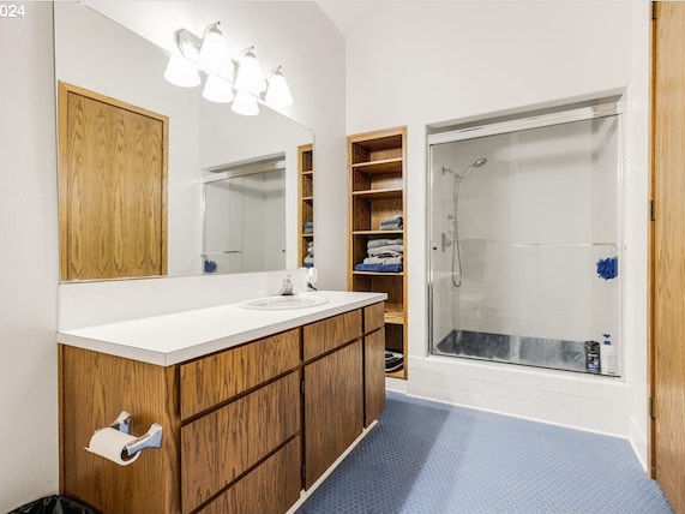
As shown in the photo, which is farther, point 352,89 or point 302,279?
point 352,89

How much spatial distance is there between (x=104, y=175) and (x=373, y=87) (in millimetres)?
2146

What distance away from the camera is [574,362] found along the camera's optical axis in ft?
7.48

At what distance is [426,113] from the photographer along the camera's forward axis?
2560 mm

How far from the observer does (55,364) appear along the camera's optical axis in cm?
119

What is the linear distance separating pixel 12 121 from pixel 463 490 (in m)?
2.19

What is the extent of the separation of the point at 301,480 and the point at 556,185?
2.61 meters

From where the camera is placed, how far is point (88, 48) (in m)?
1.26

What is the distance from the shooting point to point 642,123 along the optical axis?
1730 mm

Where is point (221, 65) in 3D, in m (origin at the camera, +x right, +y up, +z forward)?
(-0.60, 0.95, 1.75)

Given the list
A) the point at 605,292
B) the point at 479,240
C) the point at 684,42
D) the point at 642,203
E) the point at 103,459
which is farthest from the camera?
the point at 479,240

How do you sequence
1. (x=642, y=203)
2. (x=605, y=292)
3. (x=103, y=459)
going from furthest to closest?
(x=605, y=292), (x=642, y=203), (x=103, y=459)

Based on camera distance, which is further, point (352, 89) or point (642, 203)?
point (352, 89)

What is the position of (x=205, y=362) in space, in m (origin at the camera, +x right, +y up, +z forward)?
(-0.40, -0.31, 1.02)

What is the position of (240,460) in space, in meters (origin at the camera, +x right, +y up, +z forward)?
(-0.33, -0.65, 1.13)

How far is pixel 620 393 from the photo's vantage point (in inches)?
77.9

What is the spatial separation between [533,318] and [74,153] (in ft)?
9.80

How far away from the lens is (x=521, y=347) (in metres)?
2.56

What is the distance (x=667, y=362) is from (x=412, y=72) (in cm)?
236

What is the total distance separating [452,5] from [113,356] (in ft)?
9.59

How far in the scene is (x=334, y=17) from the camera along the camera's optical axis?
8.93 feet

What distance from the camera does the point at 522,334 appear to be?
2.71m

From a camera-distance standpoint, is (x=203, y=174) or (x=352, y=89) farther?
(x=352, y=89)
